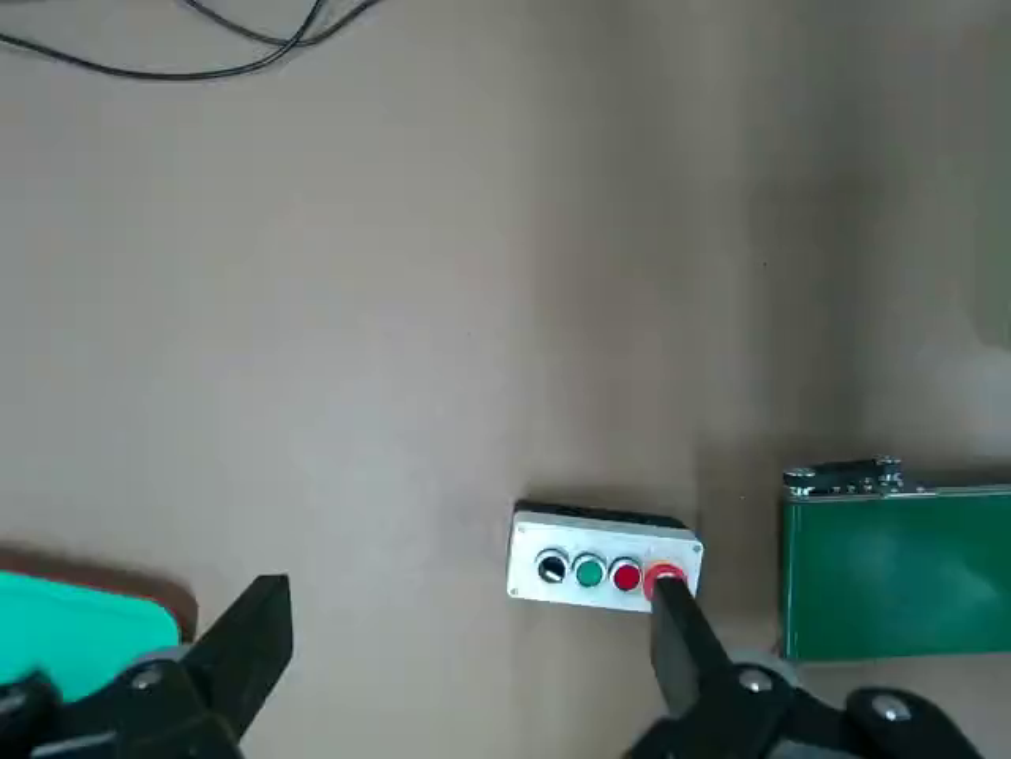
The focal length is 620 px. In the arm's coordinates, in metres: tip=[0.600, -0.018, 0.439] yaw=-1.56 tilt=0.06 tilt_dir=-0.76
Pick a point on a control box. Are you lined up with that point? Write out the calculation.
Control box: pixel (605, 555)
Where the gripper would land: (487, 403)
Offset right in the picture ≈ 0.105 m
Offset up in the picture ≈ -0.131 m
Picture right, in the arm's axes = (cos(yaw), sin(yaw)) = (cos(-1.56), sin(-1.56)) = (0.011, -1.000)
Picture up, in the arm's axes = (-sin(yaw), cos(yaw)) = (1.000, 0.011)
Move = offset right * picture right + offset up * picture up = 0.105 * (0.011, -1.000) + (-0.131) * (1.000, 0.011) = (-0.130, -0.106) m
Target = tip + move = (0.600, -0.018) + (-0.130, -0.106) = (0.470, -0.124) m
Distance to move = sqrt((-0.130)^2 + (-0.106)^2) = 0.168 m
Lined up (within 0.02 m)? 0.168 >= 0.02, so no
